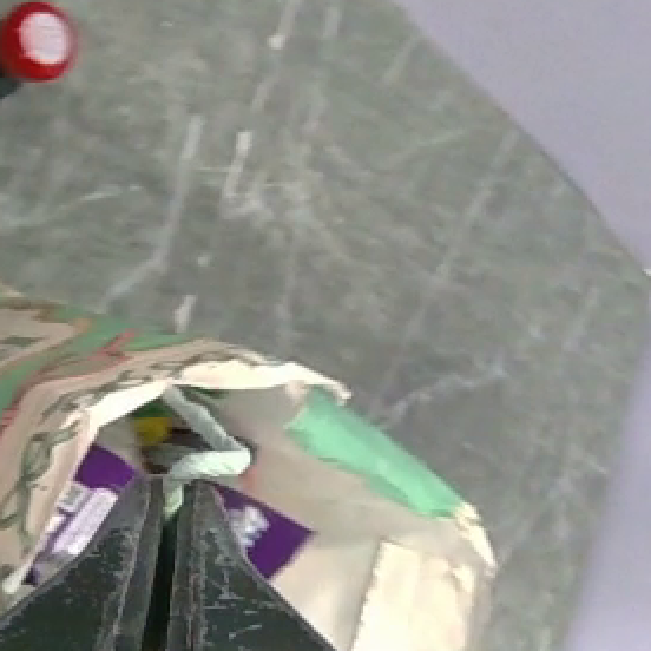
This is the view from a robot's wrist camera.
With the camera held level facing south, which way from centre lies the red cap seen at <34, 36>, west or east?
East
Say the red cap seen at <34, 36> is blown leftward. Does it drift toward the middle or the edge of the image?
The edge
